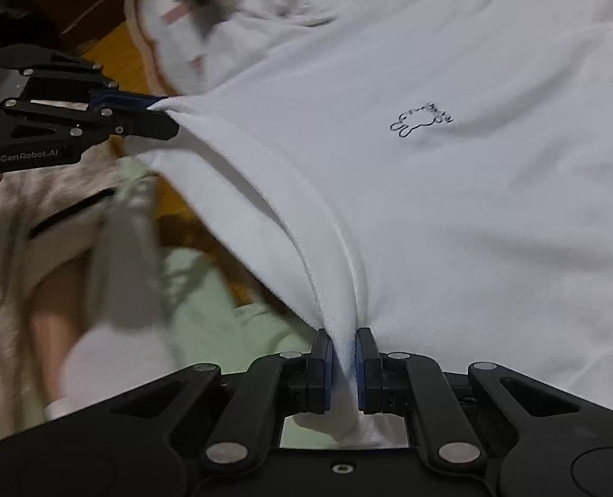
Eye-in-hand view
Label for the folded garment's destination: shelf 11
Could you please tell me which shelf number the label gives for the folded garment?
The label gives shelf 11.
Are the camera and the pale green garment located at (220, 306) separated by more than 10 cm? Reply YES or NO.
YES
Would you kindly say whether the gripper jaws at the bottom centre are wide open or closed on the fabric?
Closed on the fabric
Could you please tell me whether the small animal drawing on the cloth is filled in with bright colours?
No, it is just a dark outline.
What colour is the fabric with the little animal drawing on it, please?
White
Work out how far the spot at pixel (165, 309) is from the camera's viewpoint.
approx. 31.7 cm
